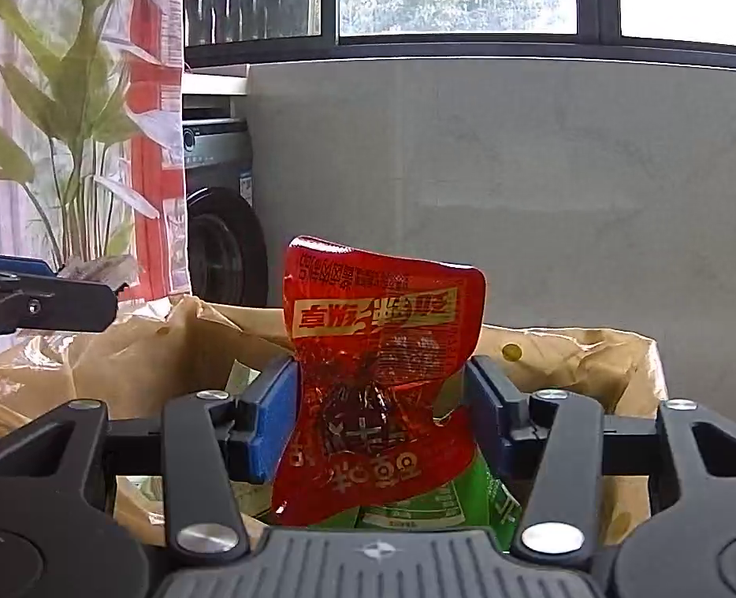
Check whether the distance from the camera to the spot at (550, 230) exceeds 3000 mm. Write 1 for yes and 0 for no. 0
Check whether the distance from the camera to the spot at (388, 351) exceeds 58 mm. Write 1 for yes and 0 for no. 1
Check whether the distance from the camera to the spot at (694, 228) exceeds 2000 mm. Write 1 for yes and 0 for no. 0
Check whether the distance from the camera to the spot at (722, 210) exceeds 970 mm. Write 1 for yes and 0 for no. 1
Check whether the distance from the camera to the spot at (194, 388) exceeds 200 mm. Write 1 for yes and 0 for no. 1
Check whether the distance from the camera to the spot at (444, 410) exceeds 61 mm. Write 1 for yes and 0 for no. 1
